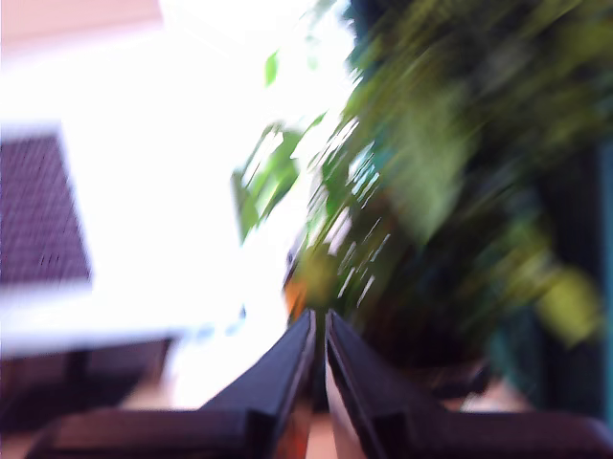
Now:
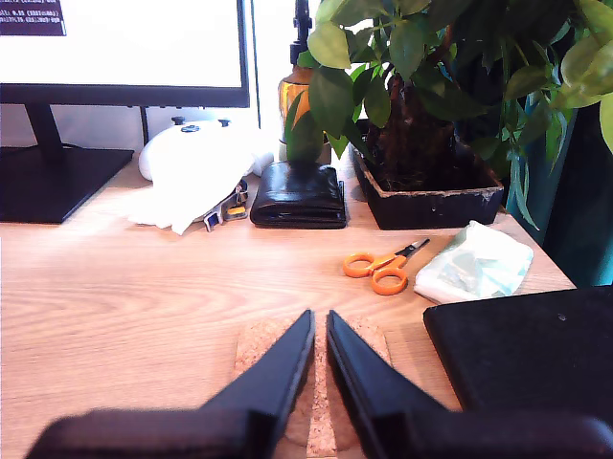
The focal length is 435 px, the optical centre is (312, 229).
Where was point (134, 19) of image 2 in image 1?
[154, 268]
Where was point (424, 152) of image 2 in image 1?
[409, 334]
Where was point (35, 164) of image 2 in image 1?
[61, 383]
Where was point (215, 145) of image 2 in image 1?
[224, 353]
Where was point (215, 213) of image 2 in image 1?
hidden
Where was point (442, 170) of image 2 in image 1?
[429, 348]
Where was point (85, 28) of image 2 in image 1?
[114, 278]
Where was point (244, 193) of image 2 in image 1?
hidden
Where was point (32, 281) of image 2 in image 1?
out of view
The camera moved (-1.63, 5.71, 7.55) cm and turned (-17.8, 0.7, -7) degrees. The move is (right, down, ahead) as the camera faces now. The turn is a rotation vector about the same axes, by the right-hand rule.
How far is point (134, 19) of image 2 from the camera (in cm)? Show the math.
In image 1: (154, 268)
Lens distortion: small
With the camera's turn undone = (154, 268) rotated by (17.8, -0.7, 7) degrees = (148, 110)
Shift in y = 110 − 19 = 91 px
Pixels from centre = 110 − 229 = -119 px
Depth = (focal length × move down − pixels from centre × move ahead) / shift = (435 × 5.71 − (-119) × 7.55) / 91 = (2483.85 − (-898.45)) / 91 = 3382.3 / 91 = 37.2 cm
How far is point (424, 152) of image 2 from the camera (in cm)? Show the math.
In image 1: (409, 334)
Lens distortion: small
With the camera's turn undone = (409, 334) rotated by (17.8, -0.7, 7) degrees = (396, 207)
Shift in y = 207 − 152 = 55 px
Pixels from centre = 207 − 229 = -22 px
Depth = (focal length × move down − pixels from centre × move ahead) / shift = (435 × 5.71 − (-22) × 7.55) / 55 = (2483.85 − (-166.1)) / 55 = 2649.95 / 55 = 48.2 cm
